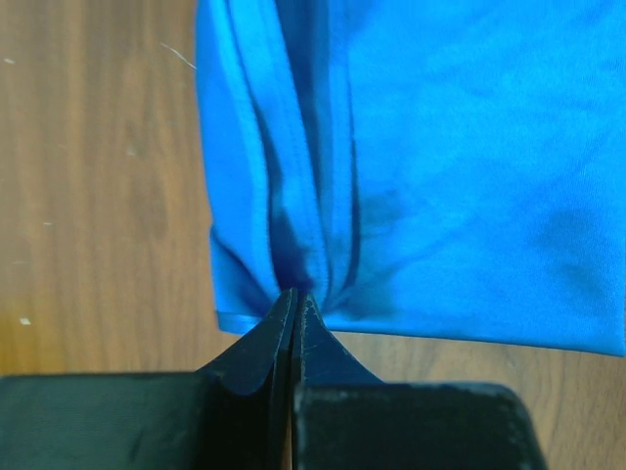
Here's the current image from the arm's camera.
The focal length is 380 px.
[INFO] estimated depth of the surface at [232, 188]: 17.8cm
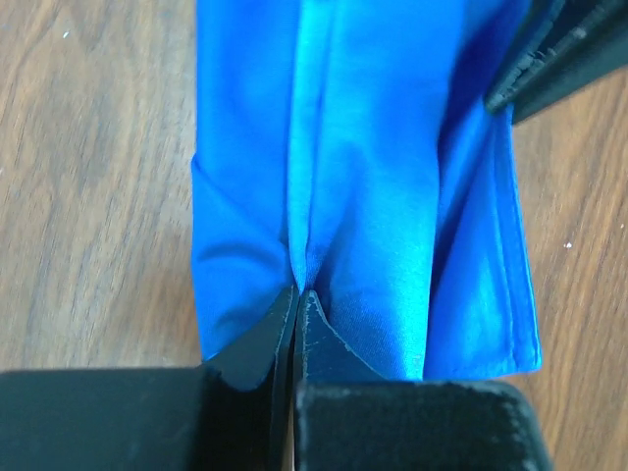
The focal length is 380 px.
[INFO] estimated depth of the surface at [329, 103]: 14.0cm
